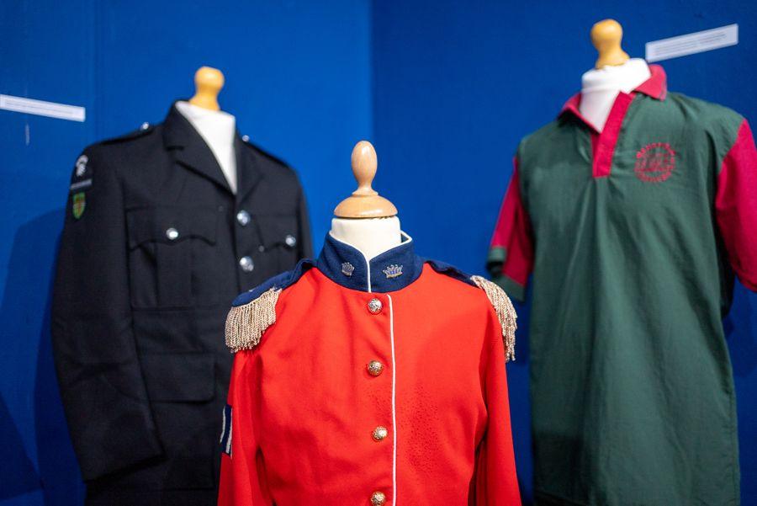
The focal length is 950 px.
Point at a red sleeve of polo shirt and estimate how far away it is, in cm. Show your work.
Position in the image: (512, 242)
Edges: (510, 295), (516, 158)
Span in pixels = sqrt((516 - 510)**2 + (295 - 158)**2) = 137 px
Actual span ~ 28.7 cm
Depth = focal length * actual span / span in pixels = 950 * 28.7 / 137 = 199.0 cm
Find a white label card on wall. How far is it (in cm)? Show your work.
Position in the image: (692, 43)
Edges: (646, 54), (738, 33)
Span in pixels = sqrt((738 - 646)**2 + (54 - 33)**2) = 94 px
Actual span ~ 19.3 cm
Depth = focal length * actual span / span in pixels = 950 * 19.3 / 94 = 195.1 cm
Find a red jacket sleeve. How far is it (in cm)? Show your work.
Position in the image: (495, 436)
Edges: (492, 311), (495, 505)
Span in pixels = sqrt((495 - 492)**2 + (505 - 311)**2) = 194 px
Actual span ~ 29.8 cm
Depth = focal length * actual span / span in pixels = 950 * 29.8 / 194 = 145.9 cm
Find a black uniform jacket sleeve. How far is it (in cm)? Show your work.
Position in the image: (97, 327)
Edges: (85, 151), (110, 471)
Span in pixels = sqrt((110 - 85)**2 + (471 - 151)**2) = 321 px
Actual span ~ 58.0 cm
Depth = focal length * actual span / span in pixels = 950 * 58.0 / 321 = 171.7 cm
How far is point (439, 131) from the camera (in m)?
2.46
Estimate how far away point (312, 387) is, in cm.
141.3
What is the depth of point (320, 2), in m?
2.50
